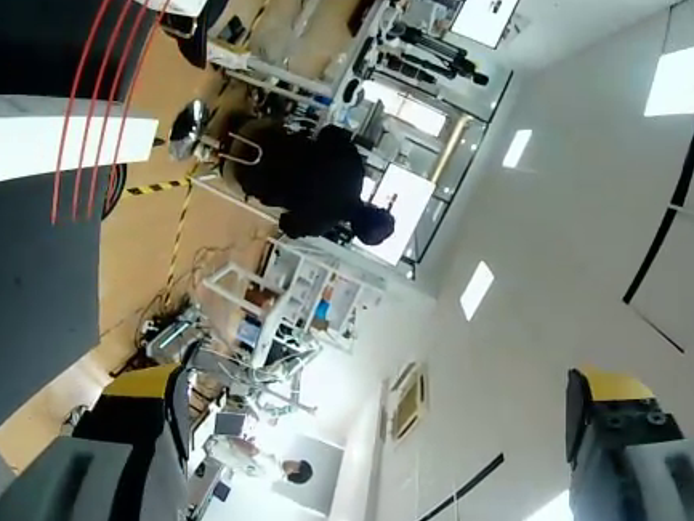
I want to know how far the surface at (x=169, y=188) is from the camera. (in m) Tell me briefly. Its depth is about 1.84 m.
I need the actual distance from the surface at (x=314, y=396) to the surface at (x=153, y=298), not the on-screen one. (in m) Tell me briefly. Looks like 4.01 m.
What margin of depth does the surface at (x=153, y=298) have over the surface at (x=108, y=77)? (in m) Tell me briefly. Estimated 1.86 m.
distance camera the surface at (x=460, y=156)
(in m) Tell me briefly. Estimated at 5.24 m.
Please tell me the depth of the surface at (x=502, y=436) as seen from the camera. (in m) Tell me briefly. I'd say 1.95 m.
I'd like the distance from the camera to the surface at (x=149, y=324). (in m) Tell me briefly. The depth is 2.23 m.
